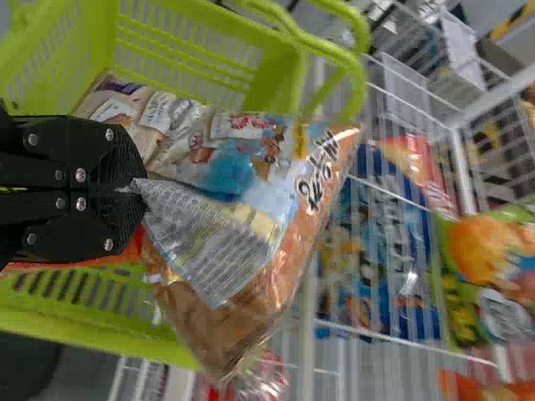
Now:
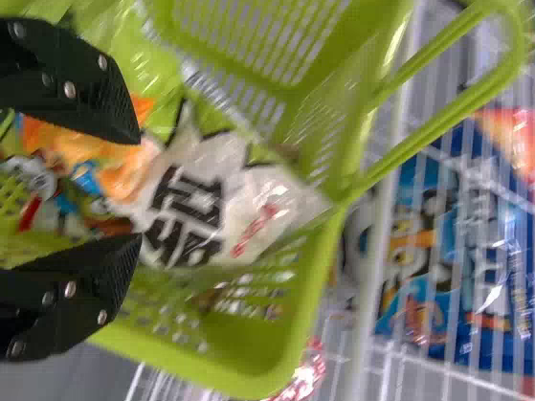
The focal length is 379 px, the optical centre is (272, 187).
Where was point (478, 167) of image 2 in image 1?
[380, 184]
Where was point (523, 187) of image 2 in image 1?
[417, 194]
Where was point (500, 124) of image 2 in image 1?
[392, 147]
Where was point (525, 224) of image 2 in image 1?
[421, 223]
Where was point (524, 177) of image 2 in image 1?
[417, 187]
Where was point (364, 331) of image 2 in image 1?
[303, 313]
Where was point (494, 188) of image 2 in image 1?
[394, 198]
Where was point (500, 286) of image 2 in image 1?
[409, 274]
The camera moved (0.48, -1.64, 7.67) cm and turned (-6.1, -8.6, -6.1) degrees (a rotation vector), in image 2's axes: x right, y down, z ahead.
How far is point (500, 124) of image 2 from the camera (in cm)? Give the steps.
Match in image 1: (392, 147)
Lens distortion: small
With the camera's turn undone = (392, 147) rotated by (6.1, 8.6, 6.1) degrees = (467, 119)
Shift in x = 467 - 500 = -33 px
Pixels from centre = 467 - 272 = 195 px
Depth = (focal length · move right - pixels from centre · move ahead) / shift = (379 · 0.48 - 195 · 7.67) / (-33) = (181.92 - 1495.65) / (-33) = -1313.73 / (-33) = 39.8 cm
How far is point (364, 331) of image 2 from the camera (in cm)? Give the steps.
Match in image 1: (303, 313)
Lens distortion: small
With the camera's turn undone = (303, 313) rotated by (6.1, 8.6, 6.1) degrees = (348, 277)
Shift in y = 277 - 331 = -54 px
Pixels from centre = 277 - 187 = 90 px
Depth = (focal length · move down - pixels from centre · move ahead) / shift = (379 · (-1.64) - 90 · 7.67) / (-54) = (-621.56 - 690.3) / (-54) = -1311.86 / (-54) = 24.3 cm
